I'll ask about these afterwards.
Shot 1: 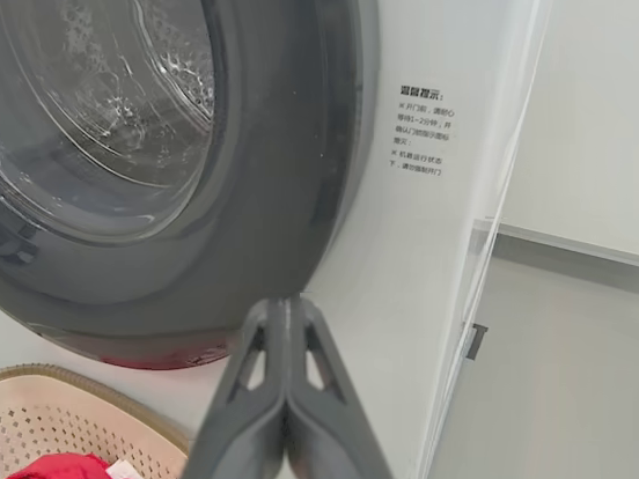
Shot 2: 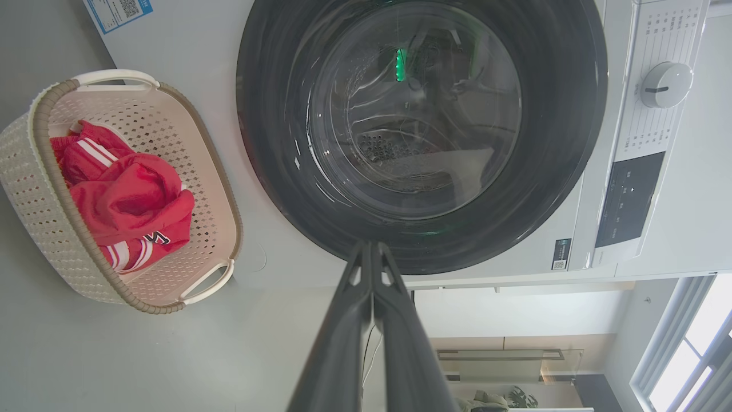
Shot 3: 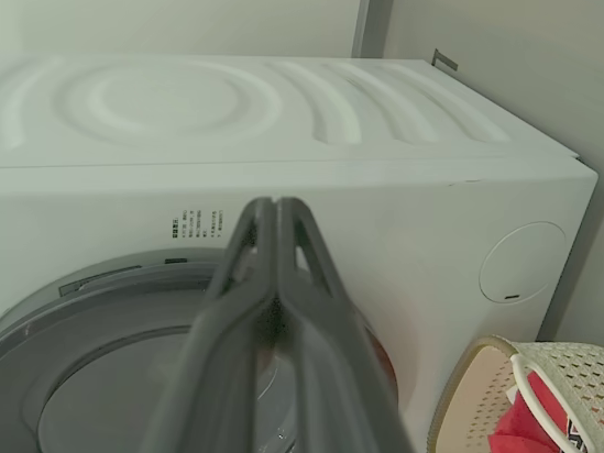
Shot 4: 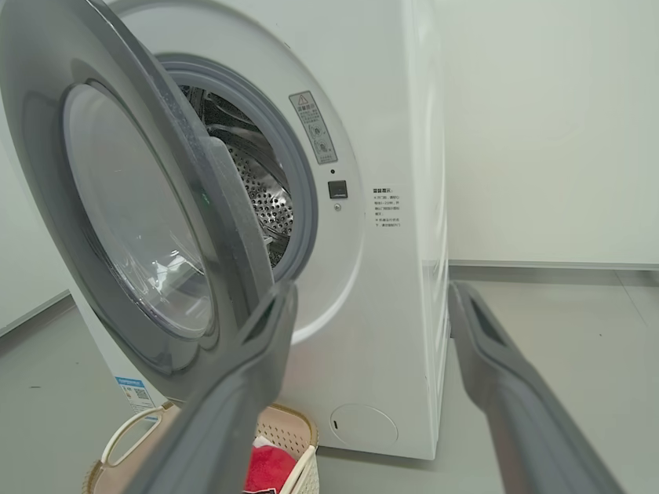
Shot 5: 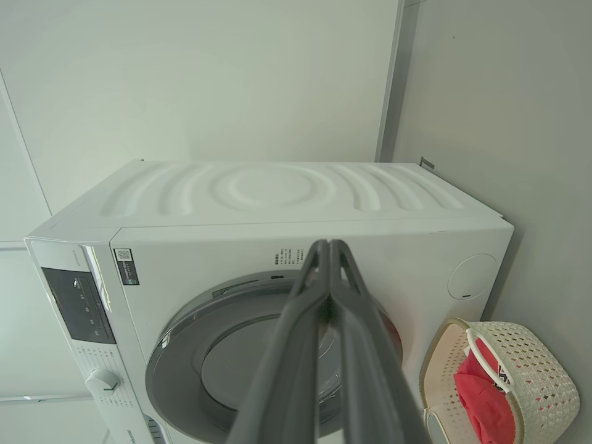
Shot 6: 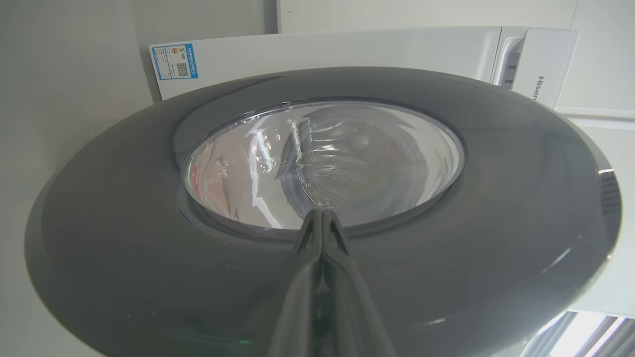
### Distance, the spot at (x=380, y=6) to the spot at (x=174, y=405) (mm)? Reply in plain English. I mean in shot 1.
A string stretched from the spot at (x=380, y=6) to the spot at (x=174, y=405) would measure 379 millimeters.

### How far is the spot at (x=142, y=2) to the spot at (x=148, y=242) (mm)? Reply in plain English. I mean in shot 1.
From the spot at (x=142, y=2) to the spot at (x=148, y=242) it is 159 millimeters.

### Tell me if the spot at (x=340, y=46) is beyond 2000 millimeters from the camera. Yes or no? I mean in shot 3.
no

